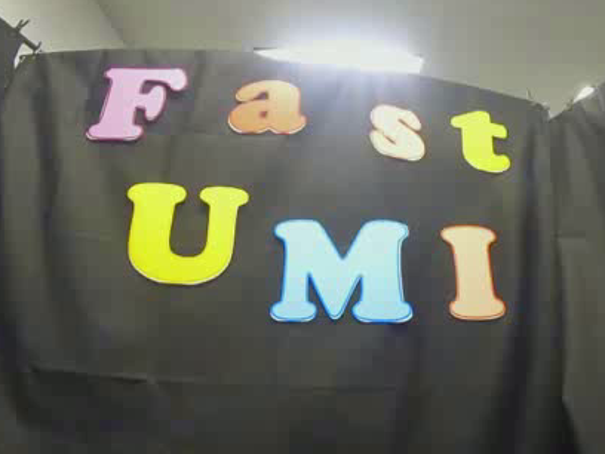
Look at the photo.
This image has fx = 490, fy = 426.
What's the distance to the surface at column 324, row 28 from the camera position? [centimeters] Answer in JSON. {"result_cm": 311.9}
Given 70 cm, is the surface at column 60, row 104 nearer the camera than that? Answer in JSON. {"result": false}
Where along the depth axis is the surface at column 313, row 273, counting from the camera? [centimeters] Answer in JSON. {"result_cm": 125.2}
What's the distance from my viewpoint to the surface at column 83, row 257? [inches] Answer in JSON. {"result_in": 46.8}
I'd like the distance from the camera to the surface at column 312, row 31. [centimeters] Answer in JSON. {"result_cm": 316.2}
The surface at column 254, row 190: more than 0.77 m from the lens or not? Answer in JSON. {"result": true}
